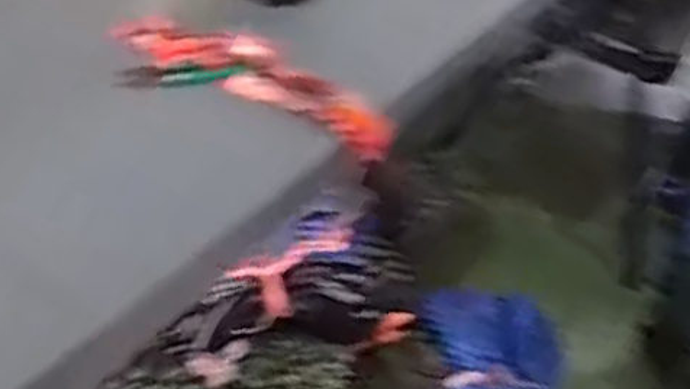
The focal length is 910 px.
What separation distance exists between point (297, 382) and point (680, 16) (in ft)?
2.981

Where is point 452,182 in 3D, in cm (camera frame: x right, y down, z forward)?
(17.5, -2.2, 153.9)

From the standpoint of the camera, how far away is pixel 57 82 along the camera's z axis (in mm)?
651

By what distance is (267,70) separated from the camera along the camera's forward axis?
0.666 meters

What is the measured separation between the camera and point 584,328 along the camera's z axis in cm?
159.4

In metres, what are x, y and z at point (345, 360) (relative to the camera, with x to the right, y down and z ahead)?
(-0.002, 0.216, 1.216)

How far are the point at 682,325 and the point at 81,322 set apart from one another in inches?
45.34

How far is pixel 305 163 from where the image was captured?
60.2cm

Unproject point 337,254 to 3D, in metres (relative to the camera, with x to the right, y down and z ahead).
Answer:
(-0.014, 0.081, 1.264)

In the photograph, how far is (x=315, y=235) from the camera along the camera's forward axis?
126.2cm

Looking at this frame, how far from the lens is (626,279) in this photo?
5.253 feet

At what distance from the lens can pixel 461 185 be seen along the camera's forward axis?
155.0cm

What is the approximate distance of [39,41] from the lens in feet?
2.189

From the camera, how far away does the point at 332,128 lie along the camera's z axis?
632 mm

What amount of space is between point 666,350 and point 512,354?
30.7cm
